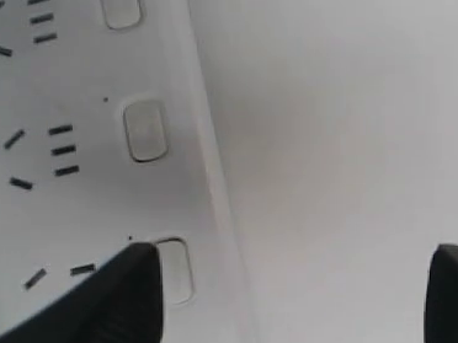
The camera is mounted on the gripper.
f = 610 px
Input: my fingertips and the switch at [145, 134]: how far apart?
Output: 8.4 cm
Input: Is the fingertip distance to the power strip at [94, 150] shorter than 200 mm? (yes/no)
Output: yes
